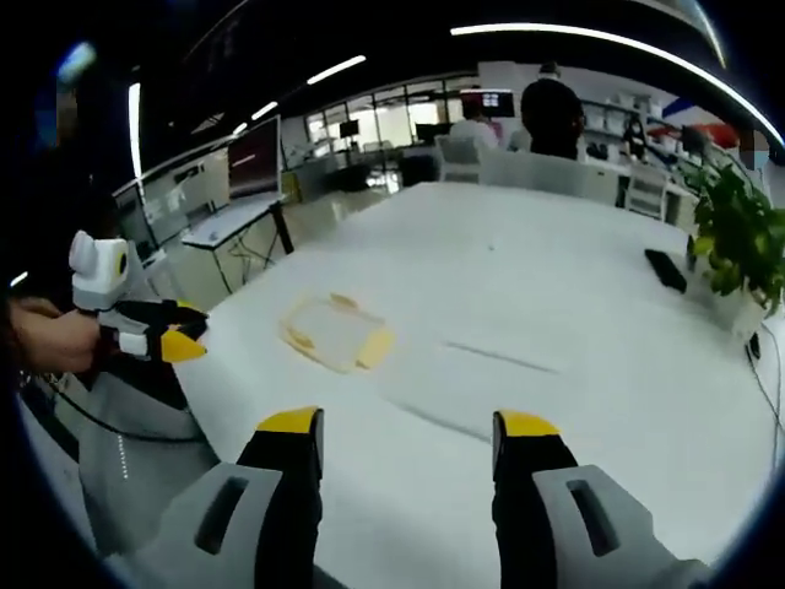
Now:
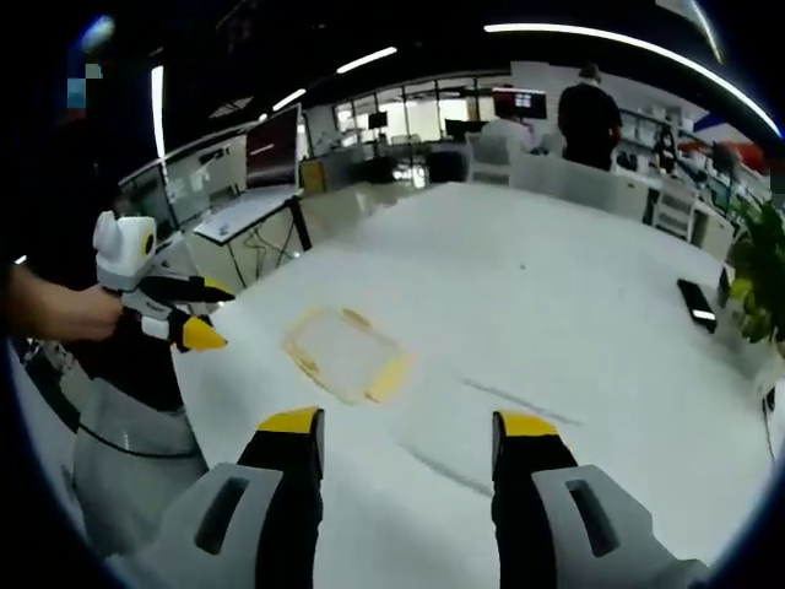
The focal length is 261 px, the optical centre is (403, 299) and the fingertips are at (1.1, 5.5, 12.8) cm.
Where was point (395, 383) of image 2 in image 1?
[383, 352]
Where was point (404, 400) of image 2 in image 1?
[392, 365]
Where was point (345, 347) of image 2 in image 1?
[335, 327]
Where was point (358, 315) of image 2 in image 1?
[345, 298]
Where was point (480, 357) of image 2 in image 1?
[459, 324]
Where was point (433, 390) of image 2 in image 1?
[419, 354]
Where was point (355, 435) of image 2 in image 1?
[350, 399]
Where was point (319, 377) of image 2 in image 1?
[314, 352]
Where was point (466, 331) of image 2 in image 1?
[445, 305]
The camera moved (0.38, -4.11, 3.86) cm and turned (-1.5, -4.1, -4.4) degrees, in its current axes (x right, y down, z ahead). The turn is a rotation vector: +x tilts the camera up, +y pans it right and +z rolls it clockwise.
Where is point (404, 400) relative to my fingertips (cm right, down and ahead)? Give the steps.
In image 1: (392, 365)
Lens distortion: too large to triangulate
Depth by eye ≈ 27.7 cm
Right of the camera ≈ 0.1 cm
Down from the camera ≈ 11.4 cm
Offset = (right, down, depth) - fingertips = (0.1, 11.4, 27.7) - (1.1, 5.5, 12.8) = (-1.0, 5.9, 14.9) cm
Would the fingertips close on that exact spot? no
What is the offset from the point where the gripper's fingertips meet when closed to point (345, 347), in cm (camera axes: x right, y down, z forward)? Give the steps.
In image 1: (335, 327)
Lens distortion: small
Without the rotation = (335, 327) rotated by (1.5, 4.1, 4.4) degrees = (353, 315)
Parallax in y = 315 - 347 = -32 px
Pixels from centre = 315 - 299 = 16 px
Depth = (focal length · move down - pixels from centre · move ahead) / parallax = (261 · (-4.11) - 16 · 3.86) / (-32) = (-1072.71 - 61.76) / (-32) = -1134.47 / (-32) = 35.5 cm
Right of the camera ≈ -8.1 cm
Down from the camera ≈ 6.8 cm
Offset = (right, down, depth) - fingertips = (-8.1, 6.8, 35.5) - (1.1, 5.5, 12.8) = (-9.2, 1.3, 22.7) cm
Would the fingertips close on that exact spot? no
